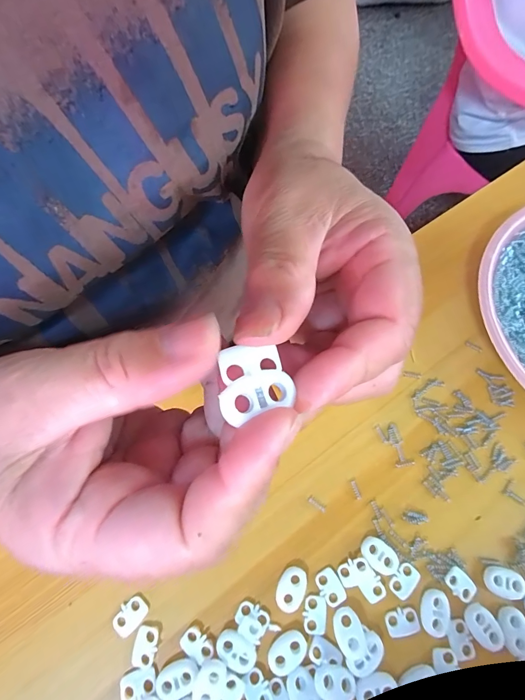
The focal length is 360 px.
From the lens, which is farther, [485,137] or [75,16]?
[485,137]

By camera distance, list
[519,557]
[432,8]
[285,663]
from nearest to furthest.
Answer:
[285,663] < [519,557] < [432,8]

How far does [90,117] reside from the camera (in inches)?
5.75

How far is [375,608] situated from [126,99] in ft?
0.929

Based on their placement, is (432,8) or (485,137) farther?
(432,8)

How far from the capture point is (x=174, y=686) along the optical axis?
185 millimetres

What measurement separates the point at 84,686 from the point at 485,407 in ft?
0.946

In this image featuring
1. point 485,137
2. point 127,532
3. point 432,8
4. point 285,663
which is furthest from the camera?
point 432,8

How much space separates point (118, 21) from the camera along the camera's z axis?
0.133 metres

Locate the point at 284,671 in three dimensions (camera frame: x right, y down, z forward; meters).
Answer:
(0.011, 0.170, 0.187)

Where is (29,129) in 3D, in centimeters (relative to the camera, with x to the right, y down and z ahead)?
(-9.0, -8.5, 13.7)

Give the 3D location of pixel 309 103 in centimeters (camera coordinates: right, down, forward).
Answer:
(2.5, -12.8, 18.5)

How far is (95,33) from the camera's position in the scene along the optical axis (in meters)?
0.133

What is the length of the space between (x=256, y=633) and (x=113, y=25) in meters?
0.288

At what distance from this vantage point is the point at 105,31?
0.436 feet

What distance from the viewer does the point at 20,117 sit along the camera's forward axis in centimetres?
13.4

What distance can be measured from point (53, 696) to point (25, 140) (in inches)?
10.61

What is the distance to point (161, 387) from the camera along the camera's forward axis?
93mm

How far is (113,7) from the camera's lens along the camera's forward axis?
13.0cm

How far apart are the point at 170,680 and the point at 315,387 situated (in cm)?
19.5

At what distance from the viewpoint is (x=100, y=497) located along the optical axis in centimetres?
9.2

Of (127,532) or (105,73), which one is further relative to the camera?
(105,73)

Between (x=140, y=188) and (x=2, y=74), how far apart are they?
0.058 metres
